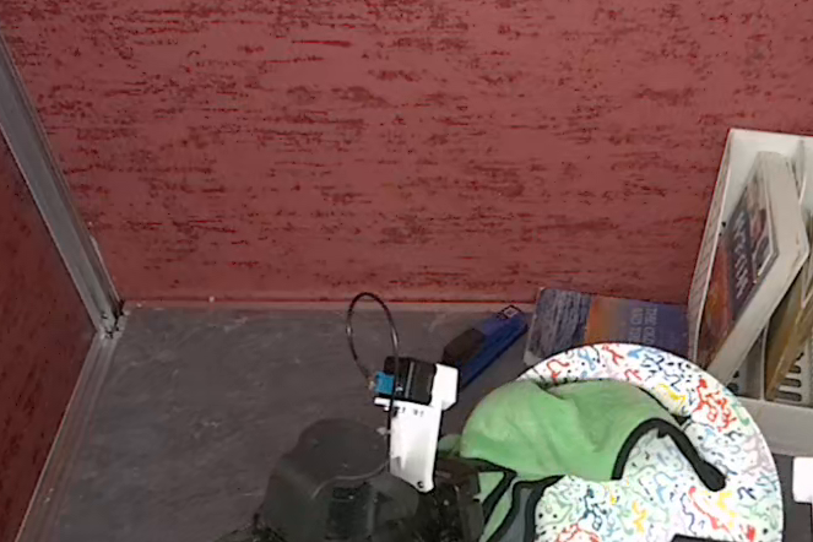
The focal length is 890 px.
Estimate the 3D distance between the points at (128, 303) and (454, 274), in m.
0.467
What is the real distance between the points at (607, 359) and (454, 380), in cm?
12.8
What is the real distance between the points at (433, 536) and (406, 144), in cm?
59.2
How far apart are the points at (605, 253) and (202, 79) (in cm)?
54.4
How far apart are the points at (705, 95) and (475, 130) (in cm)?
26.7
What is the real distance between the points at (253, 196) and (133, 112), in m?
0.168
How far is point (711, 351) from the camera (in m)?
1.091
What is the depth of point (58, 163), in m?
1.079
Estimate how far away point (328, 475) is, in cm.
51.4
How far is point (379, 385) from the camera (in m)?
0.606
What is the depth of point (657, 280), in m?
1.231
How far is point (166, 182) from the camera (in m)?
1.110
